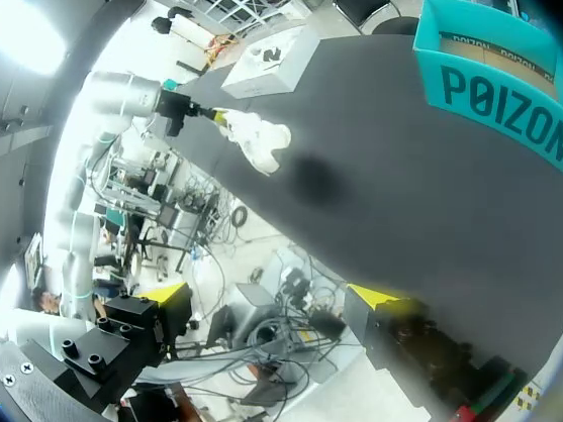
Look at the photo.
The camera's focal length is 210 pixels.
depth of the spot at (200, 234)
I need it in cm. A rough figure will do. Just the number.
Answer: 217
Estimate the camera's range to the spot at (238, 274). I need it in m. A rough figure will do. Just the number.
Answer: 1.70
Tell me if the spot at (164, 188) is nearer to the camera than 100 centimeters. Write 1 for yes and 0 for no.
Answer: 0
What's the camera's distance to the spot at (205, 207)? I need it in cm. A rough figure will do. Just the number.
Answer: 212
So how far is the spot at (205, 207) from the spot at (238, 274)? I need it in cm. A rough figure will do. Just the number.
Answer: 82
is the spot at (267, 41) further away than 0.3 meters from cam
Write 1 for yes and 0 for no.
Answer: 1
